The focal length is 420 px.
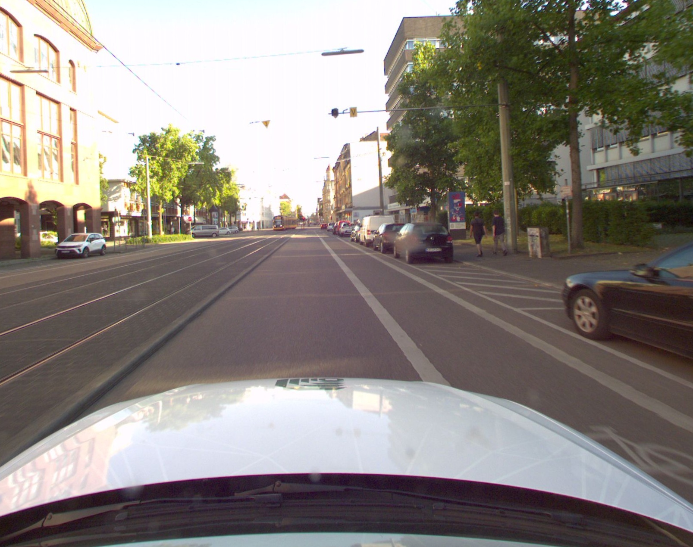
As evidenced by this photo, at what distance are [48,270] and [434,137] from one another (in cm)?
2474

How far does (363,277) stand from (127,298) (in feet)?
20.3

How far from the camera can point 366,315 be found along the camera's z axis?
734cm

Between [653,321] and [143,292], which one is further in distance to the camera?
[143,292]

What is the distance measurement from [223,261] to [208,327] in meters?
11.5

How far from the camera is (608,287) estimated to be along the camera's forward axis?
17.6 ft

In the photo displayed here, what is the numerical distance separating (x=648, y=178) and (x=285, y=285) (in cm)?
2534

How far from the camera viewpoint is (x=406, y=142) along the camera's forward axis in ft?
93.6

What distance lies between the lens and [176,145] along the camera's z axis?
5431 centimetres

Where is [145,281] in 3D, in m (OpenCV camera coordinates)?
(-5.95, 0.22, 11.87)

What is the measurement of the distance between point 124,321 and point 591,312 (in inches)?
274

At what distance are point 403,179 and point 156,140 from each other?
123 feet

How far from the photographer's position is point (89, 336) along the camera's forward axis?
19.7 ft

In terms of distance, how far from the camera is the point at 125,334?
6.03 m

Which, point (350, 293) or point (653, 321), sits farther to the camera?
point (350, 293)

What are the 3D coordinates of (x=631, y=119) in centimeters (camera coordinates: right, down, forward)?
(851, -465, 1308)

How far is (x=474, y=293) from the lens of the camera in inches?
369

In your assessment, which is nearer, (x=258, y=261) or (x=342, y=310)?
(x=342, y=310)

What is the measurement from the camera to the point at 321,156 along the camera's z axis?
42424mm

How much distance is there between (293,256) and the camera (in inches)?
789

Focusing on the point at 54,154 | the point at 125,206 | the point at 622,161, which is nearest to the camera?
the point at 54,154

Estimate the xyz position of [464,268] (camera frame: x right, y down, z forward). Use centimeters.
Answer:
(362, -21, 1378)

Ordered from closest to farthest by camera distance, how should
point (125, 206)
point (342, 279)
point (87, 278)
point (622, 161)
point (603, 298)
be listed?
point (603, 298)
point (342, 279)
point (87, 278)
point (622, 161)
point (125, 206)
